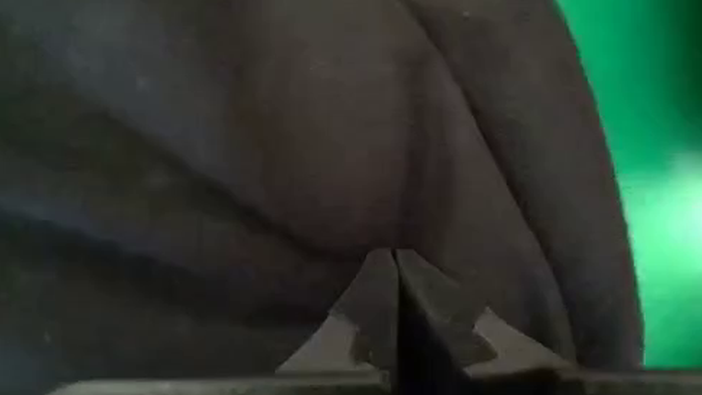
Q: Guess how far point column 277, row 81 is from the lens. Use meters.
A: approximately 0.11 meters
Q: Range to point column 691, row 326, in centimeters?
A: approximately 15 centimeters
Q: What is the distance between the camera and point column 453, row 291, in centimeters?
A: approximately 8 centimeters
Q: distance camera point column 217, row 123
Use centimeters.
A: approximately 11 centimeters
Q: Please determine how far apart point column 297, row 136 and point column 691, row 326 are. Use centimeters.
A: approximately 14 centimeters
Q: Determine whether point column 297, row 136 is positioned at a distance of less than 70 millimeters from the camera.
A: nope
